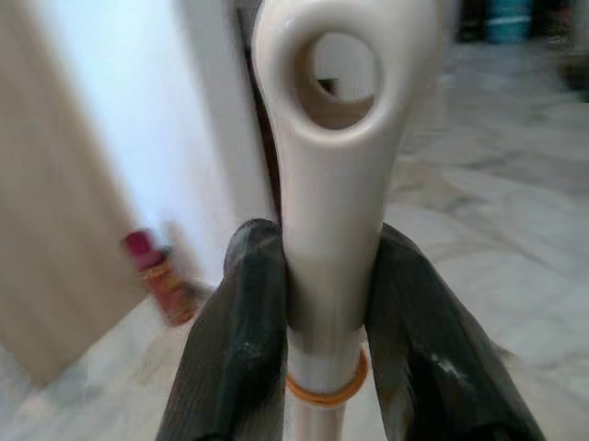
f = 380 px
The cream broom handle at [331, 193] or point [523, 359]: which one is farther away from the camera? Point [523, 359]
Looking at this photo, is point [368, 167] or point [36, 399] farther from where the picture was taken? Point [36, 399]
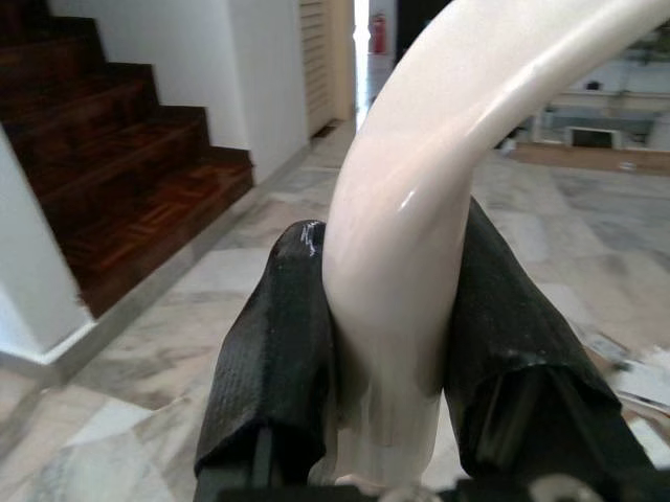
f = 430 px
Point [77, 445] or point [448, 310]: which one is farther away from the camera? Point [77, 445]
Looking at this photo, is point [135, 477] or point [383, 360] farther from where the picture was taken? Point [135, 477]
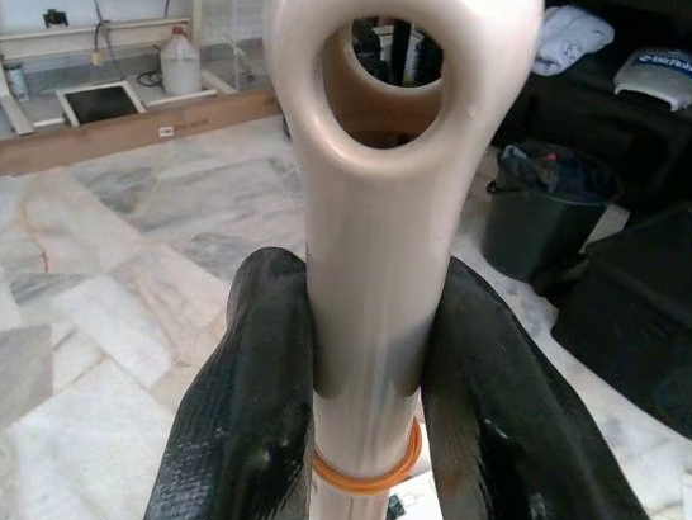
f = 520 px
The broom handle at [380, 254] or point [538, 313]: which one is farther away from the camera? Point [538, 313]
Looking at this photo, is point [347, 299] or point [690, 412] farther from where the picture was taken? Point [690, 412]
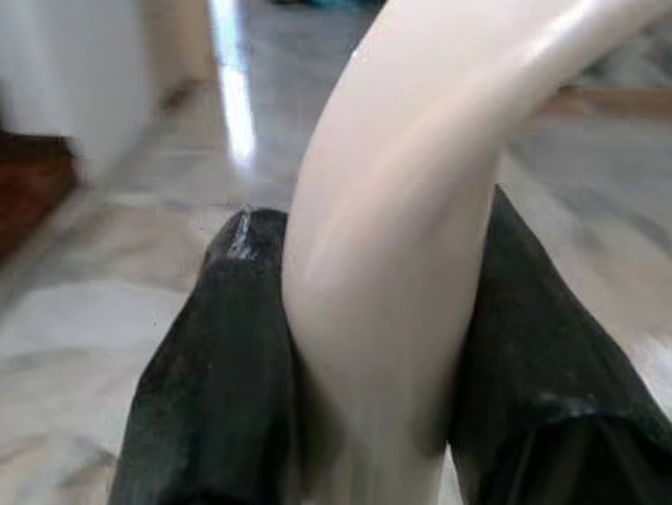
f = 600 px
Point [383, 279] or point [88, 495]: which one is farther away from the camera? Point [88, 495]
